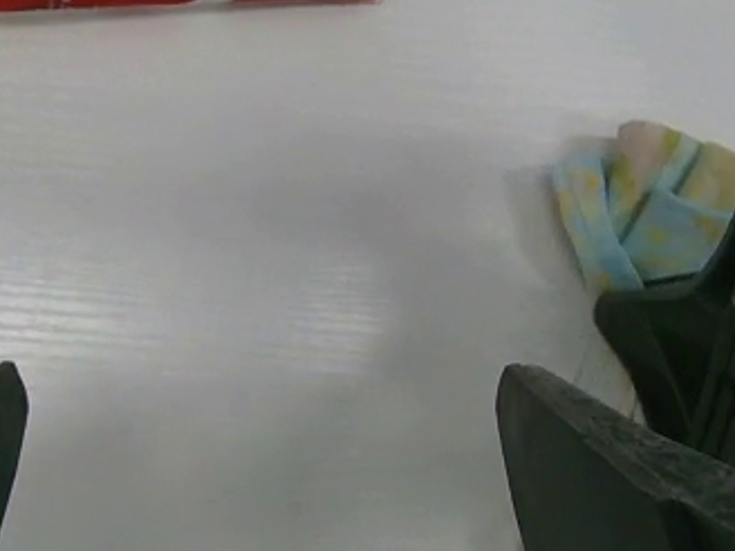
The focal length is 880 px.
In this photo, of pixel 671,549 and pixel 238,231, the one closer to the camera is pixel 671,549.
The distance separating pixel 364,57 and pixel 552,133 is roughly 77 millimeters.
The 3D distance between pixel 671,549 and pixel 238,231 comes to 222 millimeters.
